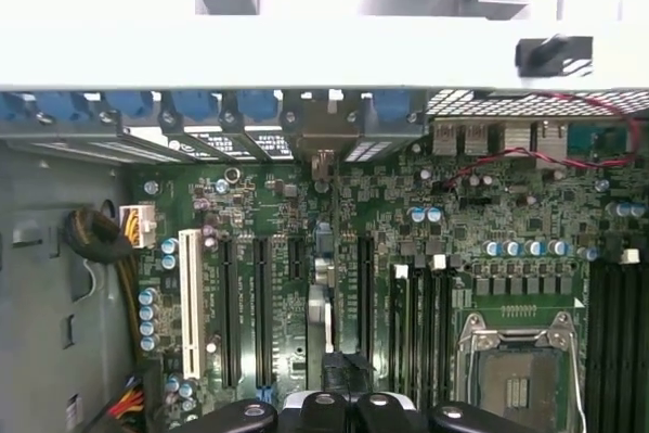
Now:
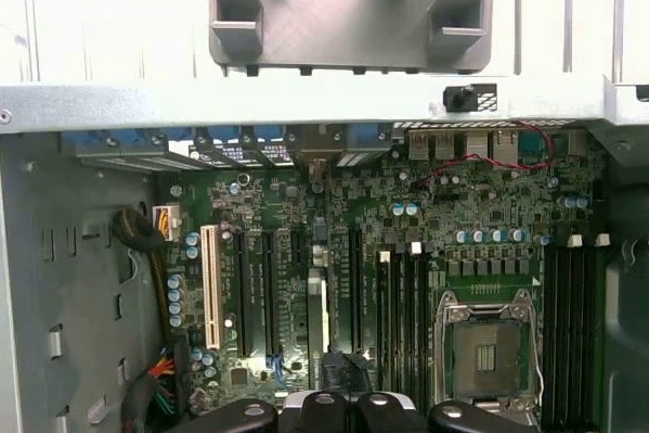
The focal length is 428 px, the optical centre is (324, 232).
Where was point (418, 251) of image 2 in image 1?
[442, 265]
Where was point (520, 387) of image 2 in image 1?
[557, 428]
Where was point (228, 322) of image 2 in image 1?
[210, 347]
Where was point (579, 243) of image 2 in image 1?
[635, 259]
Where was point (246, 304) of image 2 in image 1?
[233, 324]
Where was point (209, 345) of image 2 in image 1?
[187, 374]
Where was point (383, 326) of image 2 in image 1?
[396, 354]
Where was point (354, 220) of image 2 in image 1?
[365, 227]
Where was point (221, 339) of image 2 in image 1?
[202, 366]
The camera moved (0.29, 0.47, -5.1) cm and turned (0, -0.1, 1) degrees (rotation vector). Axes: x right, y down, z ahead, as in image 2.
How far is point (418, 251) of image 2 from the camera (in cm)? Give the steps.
Same point in image 1: (442, 265)
Lens distortion: small
Without the rotation = (442, 265) rotated by (0, 0.1, -1) degrees = (443, 263)
Disparity in x = 443 - 418 = 25 px
Pixels from centre = 443 - 324 = 119 px
Depth = (focal length · move right - pixels from centre · move ahead) / disparity = (428 · 0.29 - 119 · (-5.1)) / 25 = (124.12 - (-606.9)) / 25 = 731.02 / 25 = 29.2 cm
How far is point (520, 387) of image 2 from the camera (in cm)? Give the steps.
Same point in image 1: (557, 428)
Lens distortion: small
Without the rotation = (557, 428) rotated by (0, 0.1, -1) degrees = (561, 424)
Disparity in x = 561 - 520 = 41 px
Pixels from centre = 561 - 324 = 237 px
Depth = (focal length · move right - pixels from centre · move ahead) / disparity = (428 · 0.29 - 237 · (-5.1)) / 41 = (124.12 - (-1208.7)) / 41 = 1332.82 / 41 = 32.5 cm
